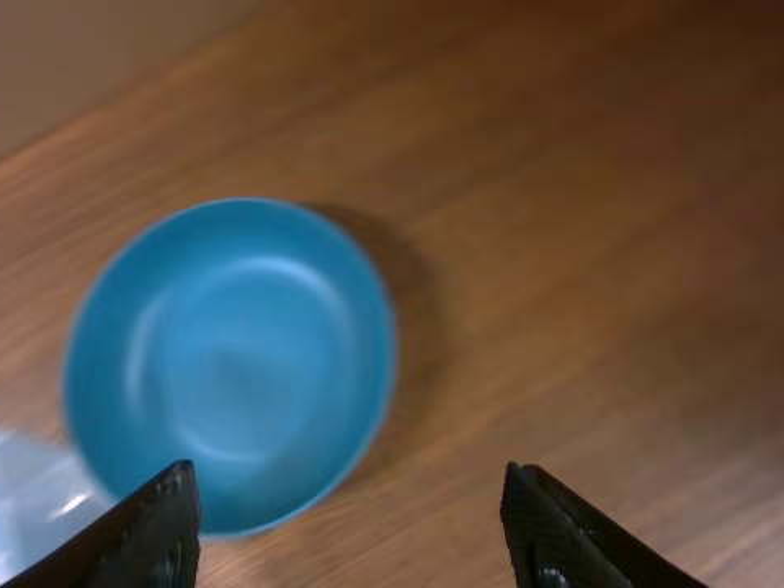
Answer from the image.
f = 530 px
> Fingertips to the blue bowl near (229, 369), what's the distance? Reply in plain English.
27.2cm from the fingertips.
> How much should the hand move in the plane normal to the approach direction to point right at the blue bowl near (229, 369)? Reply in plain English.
You'd move 9.1cm to the left and 12.2cm down.
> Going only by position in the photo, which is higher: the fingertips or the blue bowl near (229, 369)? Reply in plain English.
The blue bowl near (229, 369) is higher in the photo.
